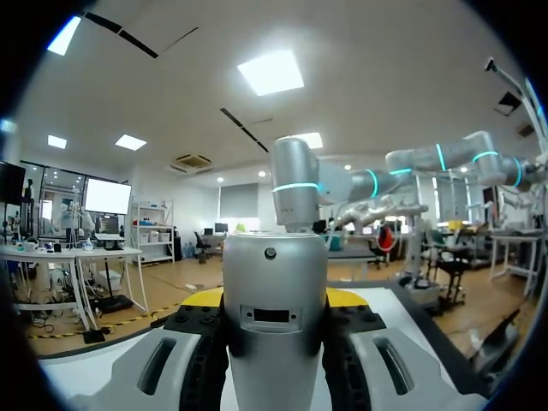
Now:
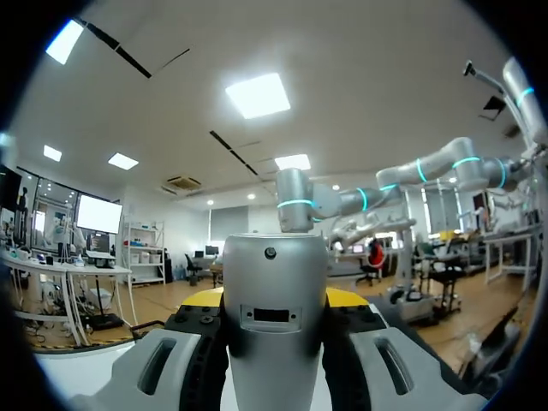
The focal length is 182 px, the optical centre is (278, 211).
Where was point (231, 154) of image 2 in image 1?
[242, 131]
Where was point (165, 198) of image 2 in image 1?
[175, 176]
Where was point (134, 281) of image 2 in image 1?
[143, 260]
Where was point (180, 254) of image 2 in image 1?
[189, 232]
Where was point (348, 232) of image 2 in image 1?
[362, 213]
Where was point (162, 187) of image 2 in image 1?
[171, 166]
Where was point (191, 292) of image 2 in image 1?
[200, 270]
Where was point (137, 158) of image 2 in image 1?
[145, 138]
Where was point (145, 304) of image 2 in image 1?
[154, 283]
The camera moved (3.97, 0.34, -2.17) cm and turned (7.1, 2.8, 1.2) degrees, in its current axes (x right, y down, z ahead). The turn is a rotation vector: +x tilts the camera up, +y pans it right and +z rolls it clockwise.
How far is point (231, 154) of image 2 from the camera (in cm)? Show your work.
In image 1: (242, 131)
Lens distortion: too large to triangulate
Depth ≈ 303.5 cm
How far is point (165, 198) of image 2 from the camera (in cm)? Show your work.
In image 1: (175, 176)
Lens distortion: too large to triangulate
Depth ≈ 484.0 cm
